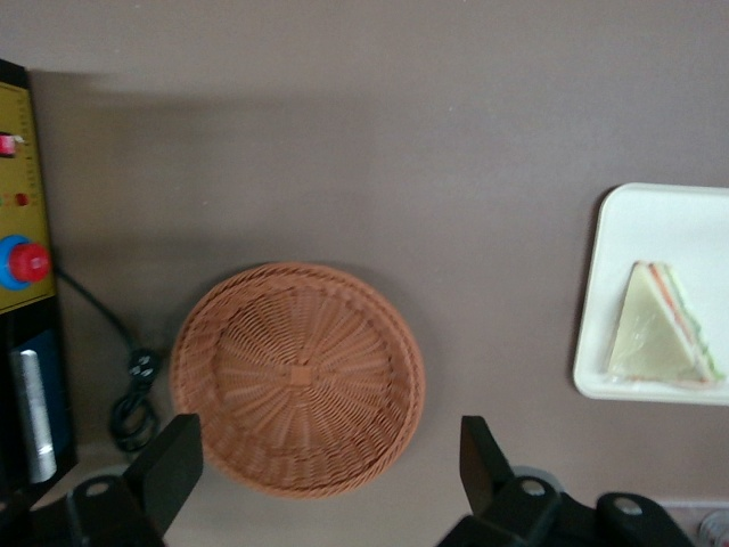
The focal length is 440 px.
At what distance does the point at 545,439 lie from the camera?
1.903 feet

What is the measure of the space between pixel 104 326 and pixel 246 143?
11.46 inches

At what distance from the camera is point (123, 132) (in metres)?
0.50

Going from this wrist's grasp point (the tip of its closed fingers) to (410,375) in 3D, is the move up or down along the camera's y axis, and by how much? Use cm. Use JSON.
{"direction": "down", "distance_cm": 5.6}

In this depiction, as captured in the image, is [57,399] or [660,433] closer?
[57,399]

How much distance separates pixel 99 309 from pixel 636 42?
0.69 meters

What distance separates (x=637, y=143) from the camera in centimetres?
49.9

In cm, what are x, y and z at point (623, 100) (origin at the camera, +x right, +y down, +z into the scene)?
(28.6, -19.9, 49.0)

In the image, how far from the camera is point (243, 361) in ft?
1.78

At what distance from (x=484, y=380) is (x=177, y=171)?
0.45 meters

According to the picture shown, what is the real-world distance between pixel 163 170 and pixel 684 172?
0.60 meters

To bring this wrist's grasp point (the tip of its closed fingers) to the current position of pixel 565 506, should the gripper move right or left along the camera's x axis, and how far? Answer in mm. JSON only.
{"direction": "right", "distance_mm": 59}

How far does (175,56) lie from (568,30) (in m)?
0.43

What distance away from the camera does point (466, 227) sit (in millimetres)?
520

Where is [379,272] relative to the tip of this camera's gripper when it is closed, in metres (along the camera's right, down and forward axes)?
(0.027, -0.060, 0.369)

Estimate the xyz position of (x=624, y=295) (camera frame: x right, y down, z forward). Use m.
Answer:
(0.312, 0.020, 0.534)

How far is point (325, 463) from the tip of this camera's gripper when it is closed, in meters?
0.43

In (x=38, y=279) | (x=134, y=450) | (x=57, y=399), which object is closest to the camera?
(x=38, y=279)

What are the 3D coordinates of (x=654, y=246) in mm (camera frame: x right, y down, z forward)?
(340, -39, 521)

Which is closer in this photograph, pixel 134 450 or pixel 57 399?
pixel 57 399

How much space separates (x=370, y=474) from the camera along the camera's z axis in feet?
1.74

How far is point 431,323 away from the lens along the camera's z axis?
54.6 cm

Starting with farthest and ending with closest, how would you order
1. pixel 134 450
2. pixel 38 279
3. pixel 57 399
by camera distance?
1. pixel 134 450
2. pixel 57 399
3. pixel 38 279

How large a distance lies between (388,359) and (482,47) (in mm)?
369

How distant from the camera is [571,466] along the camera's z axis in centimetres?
58.9

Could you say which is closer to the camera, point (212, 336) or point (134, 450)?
point (212, 336)

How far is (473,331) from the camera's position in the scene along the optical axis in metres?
0.55
